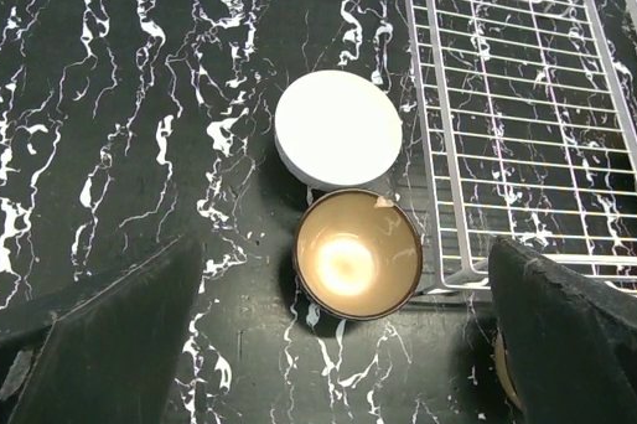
[request] How far to the left or right of where the gripper is pointing is the plain white bowl at (337,125) in cm?
[reply] left: 1.0 cm
[request] would 10 cm of forward travel leave the gripper short of the tan bowl at (356,256)
Answer yes or no.
[reply] yes
[request] Sideways distance, fingertips to the tan bowl at (356,256) in cm?
[reply] right: 0.7 cm
[request] From where this photo was taken, how far away is the plain white bowl at (337,125) in cm?
[reply] around 44.1 cm
